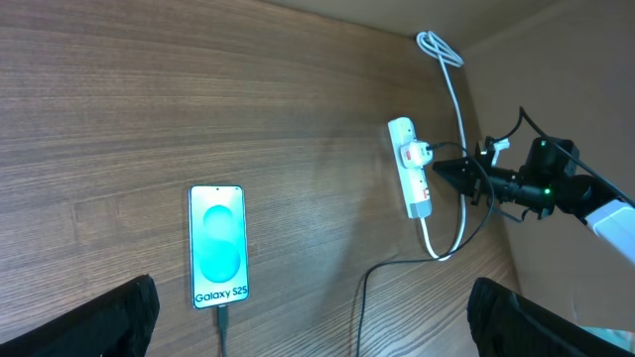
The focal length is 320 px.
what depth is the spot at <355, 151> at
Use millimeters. about 581 millimeters
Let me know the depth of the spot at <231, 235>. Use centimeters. about 40.5 centimeters
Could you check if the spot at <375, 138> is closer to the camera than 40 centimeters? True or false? false
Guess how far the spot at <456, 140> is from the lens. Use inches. about 32.1 inches
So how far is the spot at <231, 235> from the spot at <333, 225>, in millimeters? about 175 millimeters
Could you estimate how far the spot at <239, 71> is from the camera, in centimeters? about 46.5 centimeters
